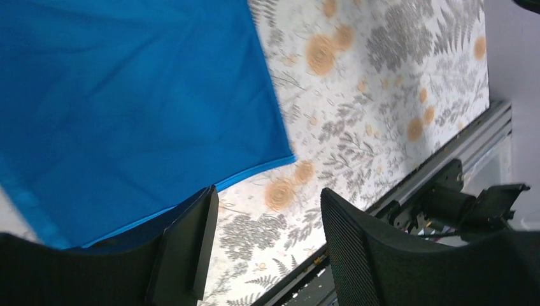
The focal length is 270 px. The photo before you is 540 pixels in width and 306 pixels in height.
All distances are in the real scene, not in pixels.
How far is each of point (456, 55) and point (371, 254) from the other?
51.9 cm

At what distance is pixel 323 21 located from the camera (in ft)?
1.043

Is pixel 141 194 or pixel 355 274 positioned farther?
pixel 141 194

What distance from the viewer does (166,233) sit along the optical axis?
0.083 meters

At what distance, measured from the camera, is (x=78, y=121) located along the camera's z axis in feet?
0.711

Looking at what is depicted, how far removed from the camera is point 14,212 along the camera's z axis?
210mm

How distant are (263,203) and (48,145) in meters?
0.207

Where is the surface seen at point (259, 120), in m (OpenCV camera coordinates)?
(-0.013, -0.039, 0.296)

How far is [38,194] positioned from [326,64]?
311 mm

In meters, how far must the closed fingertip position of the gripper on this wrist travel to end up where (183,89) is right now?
0.153

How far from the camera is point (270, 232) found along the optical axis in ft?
1.092

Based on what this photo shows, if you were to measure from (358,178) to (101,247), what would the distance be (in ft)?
1.197

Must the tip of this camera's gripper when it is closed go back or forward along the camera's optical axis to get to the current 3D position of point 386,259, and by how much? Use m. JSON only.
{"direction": "back", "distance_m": 0.084}

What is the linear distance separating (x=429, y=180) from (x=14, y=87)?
1.777ft

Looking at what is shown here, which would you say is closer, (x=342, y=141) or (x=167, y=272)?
(x=167, y=272)

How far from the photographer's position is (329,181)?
366mm

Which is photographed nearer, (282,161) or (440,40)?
(282,161)

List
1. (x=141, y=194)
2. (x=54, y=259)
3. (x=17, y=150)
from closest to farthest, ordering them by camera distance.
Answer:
(x=54, y=259) → (x=17, y=150) → (x=141, y=194)

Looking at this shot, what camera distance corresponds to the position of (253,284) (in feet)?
1.096

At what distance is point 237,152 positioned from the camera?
29.2 cm

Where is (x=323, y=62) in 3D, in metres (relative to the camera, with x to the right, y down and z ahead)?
(0.062, -0.112, 0.328)

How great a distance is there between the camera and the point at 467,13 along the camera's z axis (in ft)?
1.489

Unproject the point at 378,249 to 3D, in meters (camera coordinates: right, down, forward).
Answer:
(0.027, 0.024, 0.070)

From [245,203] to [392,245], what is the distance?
25.0 centimetres

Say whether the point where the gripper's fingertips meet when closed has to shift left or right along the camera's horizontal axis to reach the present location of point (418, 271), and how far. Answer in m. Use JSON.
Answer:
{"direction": "right", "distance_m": 0.030}

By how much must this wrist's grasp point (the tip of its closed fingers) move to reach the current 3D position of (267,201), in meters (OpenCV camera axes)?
(-0.003, 0.035, 0.174)

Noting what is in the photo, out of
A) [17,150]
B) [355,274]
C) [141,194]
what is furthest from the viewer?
[141,194]
